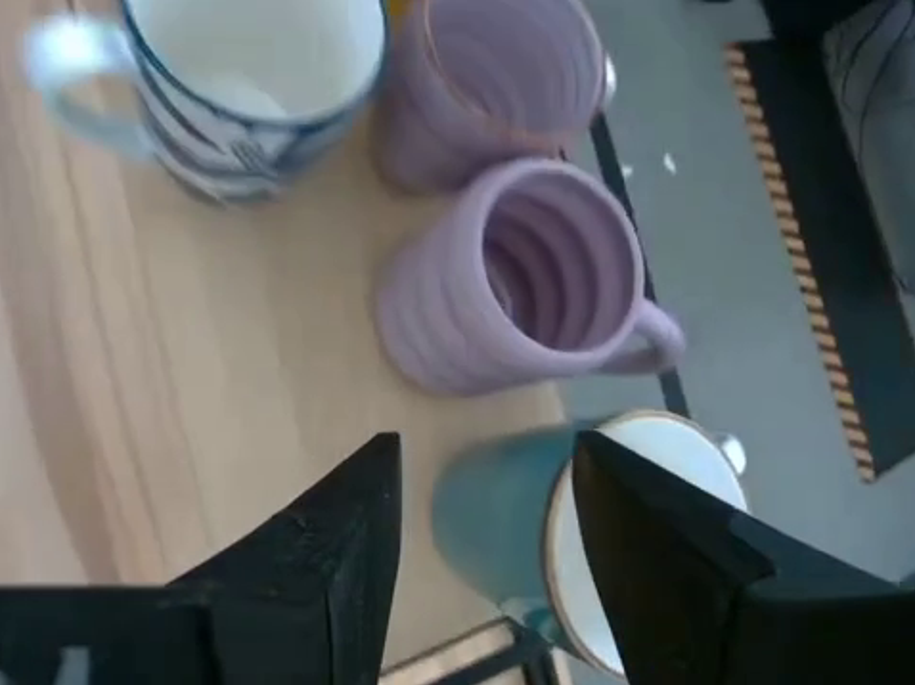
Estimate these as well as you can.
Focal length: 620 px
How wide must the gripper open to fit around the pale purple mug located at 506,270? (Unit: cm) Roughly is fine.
I'd put it at 8 cm.
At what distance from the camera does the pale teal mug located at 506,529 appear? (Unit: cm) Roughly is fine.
Looks like 24 cm.
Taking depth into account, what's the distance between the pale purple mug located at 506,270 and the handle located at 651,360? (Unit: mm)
The distance is about 77 mm.
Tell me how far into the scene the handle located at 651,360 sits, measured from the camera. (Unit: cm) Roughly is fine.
The handle located at 651,360 sits about 28 cm away.
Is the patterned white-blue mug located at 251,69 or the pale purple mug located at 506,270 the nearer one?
That's the patterned white-blue mug.
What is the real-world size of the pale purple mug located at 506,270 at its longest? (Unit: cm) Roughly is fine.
Around 12 cm long.
